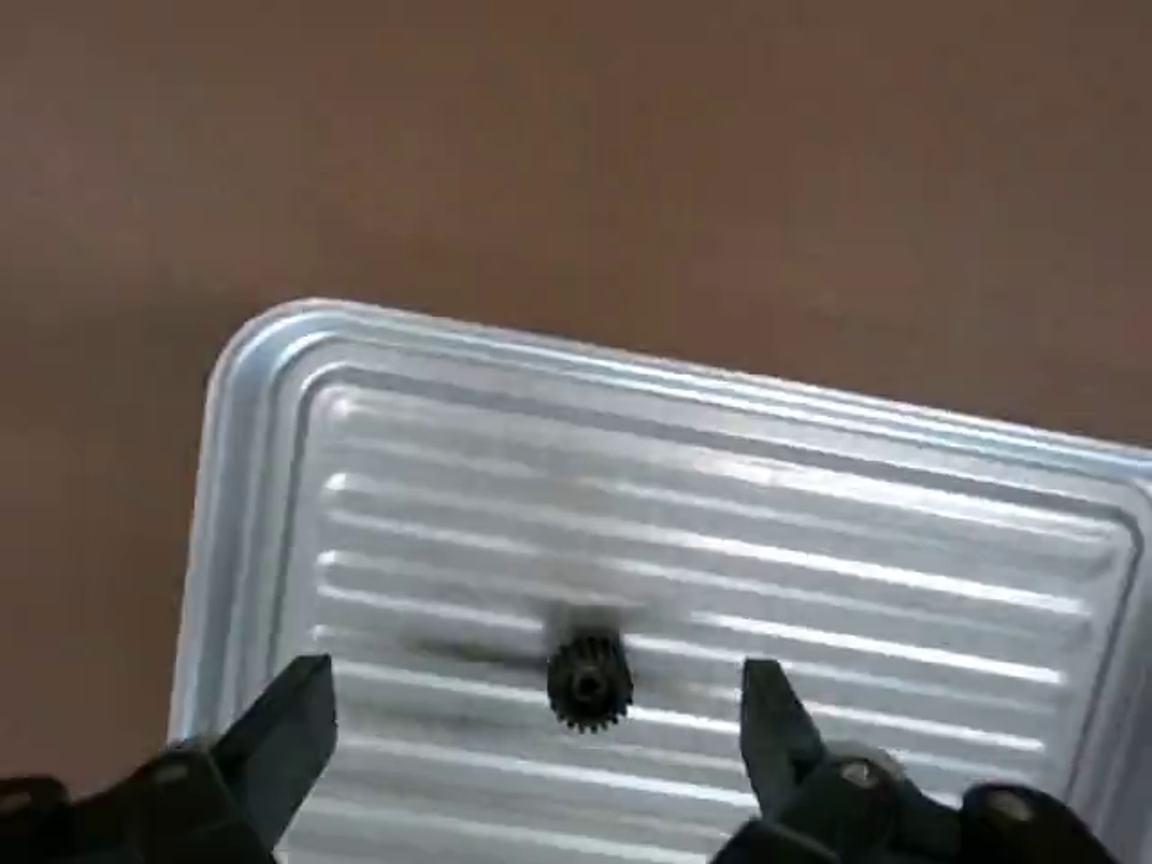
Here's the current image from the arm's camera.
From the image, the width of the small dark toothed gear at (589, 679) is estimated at 2.1 cm.
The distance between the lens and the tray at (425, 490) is 17.7 cm.
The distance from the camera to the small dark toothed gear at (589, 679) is 17.6 cm.
